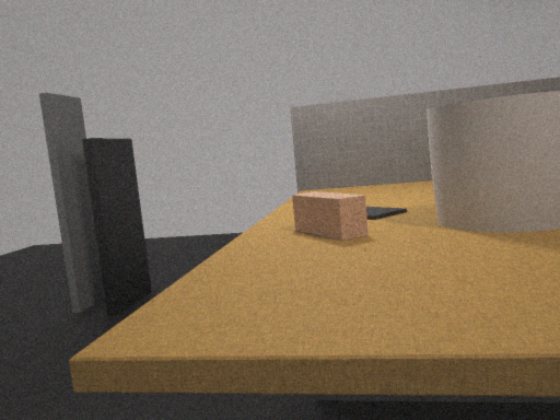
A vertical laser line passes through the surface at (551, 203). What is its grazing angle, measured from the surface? 4 degrees.
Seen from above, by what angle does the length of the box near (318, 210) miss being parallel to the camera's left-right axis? 63 degrees.
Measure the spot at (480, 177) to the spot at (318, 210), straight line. 0.252 m.
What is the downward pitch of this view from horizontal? 7 degrees.
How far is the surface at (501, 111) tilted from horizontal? 90 degrees.
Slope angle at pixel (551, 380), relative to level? 90 degrees.
